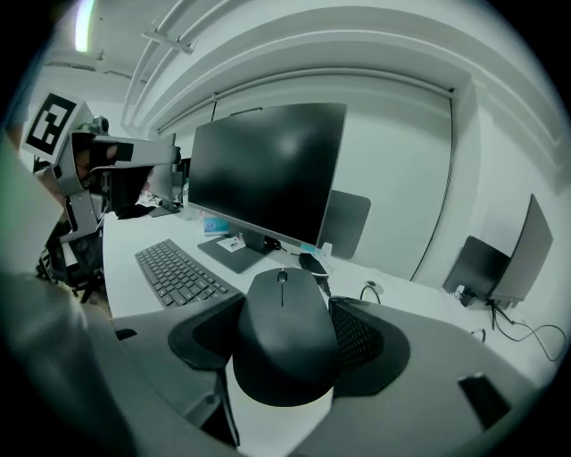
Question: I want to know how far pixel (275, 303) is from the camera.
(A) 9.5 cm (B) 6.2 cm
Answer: A

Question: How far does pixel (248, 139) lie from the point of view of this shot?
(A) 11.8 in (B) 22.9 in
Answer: A

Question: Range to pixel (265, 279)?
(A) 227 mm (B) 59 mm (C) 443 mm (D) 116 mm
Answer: D

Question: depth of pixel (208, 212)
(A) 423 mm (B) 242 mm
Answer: A

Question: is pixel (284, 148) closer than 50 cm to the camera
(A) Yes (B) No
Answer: A

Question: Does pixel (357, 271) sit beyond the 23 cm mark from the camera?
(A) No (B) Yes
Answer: B

